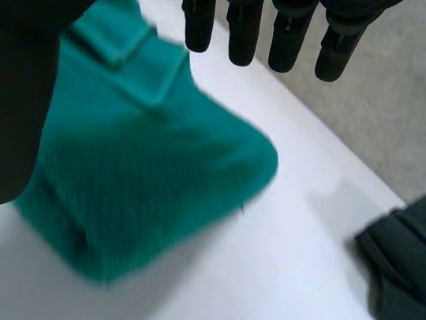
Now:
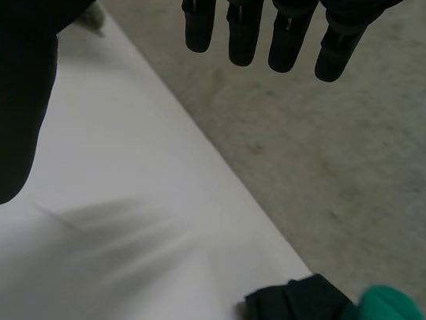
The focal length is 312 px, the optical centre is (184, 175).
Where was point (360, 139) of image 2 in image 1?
out of view
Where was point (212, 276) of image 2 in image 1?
[318, 211]
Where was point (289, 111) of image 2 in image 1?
[369, 25]
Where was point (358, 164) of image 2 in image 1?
out of view
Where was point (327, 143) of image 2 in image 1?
[421, 54]
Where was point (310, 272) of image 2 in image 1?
[405, 203]
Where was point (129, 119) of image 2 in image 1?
[198, 60]
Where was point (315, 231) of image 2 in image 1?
[408, 158]
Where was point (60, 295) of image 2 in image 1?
[191, 239]
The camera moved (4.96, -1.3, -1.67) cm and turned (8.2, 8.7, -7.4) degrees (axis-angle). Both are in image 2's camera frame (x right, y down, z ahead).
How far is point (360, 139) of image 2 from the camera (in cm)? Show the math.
Same point in image 1: out of view, so can't triangulate
Estimated depth ~ 58.9 cm
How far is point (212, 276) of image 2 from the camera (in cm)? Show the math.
Same point in image 1: (318, 211)
Lens distortion: small
Without the rotation = (318, 211) rotated by (-8.2, -8.7, 7.4) degrees = (260, 268)
Disparity in x = 260 - 212 = 48 px
Pixels from centre = 260 - 184 = 76 px
Depth = (focal length * move right - pixels from centre * move ahead) / disparity = (312 * 4.96 - 76 * (-1.67)) / 48 = (1547.52 - (-126.92)) / 48 = 1674.44 / 48 = 34.9 cm
